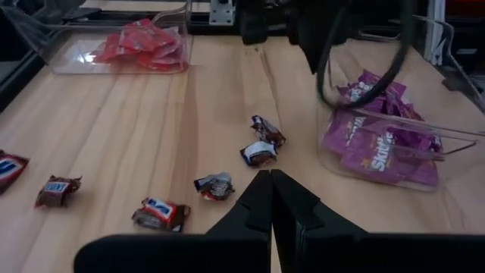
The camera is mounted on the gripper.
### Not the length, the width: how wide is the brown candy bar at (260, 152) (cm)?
Probably around 2.7cm.

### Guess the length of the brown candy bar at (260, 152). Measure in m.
I'd say 0.041m.

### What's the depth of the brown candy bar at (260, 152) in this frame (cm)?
Its depth is about 29.2cm.

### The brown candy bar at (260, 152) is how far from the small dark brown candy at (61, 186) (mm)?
About 207mm apart.

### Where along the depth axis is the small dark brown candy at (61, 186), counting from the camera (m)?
I'd estimate 0.238m.

